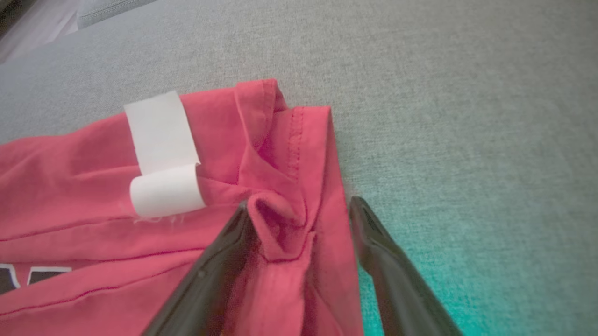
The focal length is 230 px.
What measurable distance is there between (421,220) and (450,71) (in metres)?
0.09

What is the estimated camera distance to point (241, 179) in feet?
0.34

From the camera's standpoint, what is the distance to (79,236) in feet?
0.36

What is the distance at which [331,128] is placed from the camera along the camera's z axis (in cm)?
10.9

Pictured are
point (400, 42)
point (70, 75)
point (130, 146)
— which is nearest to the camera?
point (130, 146)

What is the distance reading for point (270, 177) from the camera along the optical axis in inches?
3.99

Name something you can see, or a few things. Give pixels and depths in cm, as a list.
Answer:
- greenish glow (420, 251): 9.1 cm

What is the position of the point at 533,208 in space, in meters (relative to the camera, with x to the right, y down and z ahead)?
(0.095, 0.009, 0.089)

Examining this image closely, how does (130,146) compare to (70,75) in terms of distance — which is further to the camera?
(70,75)

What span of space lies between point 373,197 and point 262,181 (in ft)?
0.16

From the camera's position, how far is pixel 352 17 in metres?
0.15

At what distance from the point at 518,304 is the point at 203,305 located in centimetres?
10.8

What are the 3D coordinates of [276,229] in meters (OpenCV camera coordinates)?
(-0.010, 0.018, 0.097)

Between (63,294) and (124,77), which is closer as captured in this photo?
(63,294)

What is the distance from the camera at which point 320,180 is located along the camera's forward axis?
0.10m

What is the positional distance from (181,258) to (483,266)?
4.87 inches

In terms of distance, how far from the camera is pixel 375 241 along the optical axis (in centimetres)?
8.0

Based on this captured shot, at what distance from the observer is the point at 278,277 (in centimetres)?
8.6
